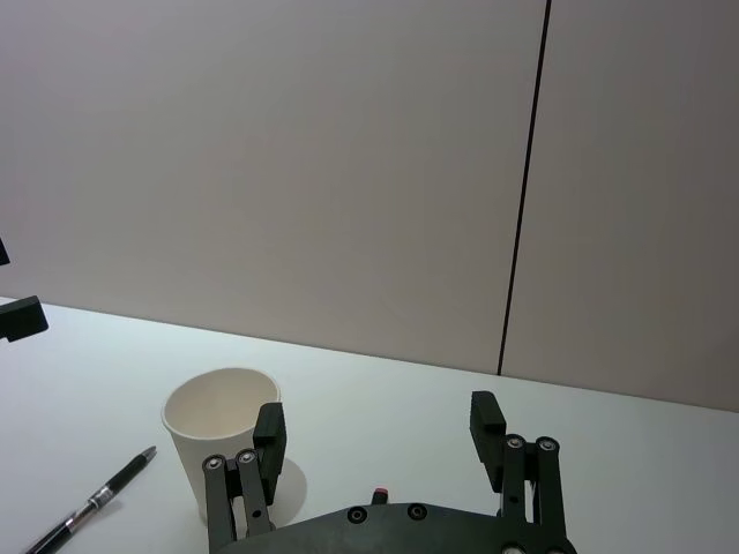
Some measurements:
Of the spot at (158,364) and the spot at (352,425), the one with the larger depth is the spot at (158,364).
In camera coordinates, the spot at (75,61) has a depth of 0.55 m.
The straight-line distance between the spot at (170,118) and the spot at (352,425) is 0.42 m.
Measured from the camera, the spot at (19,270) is 0.72 m away.
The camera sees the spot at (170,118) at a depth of 0.55 m.
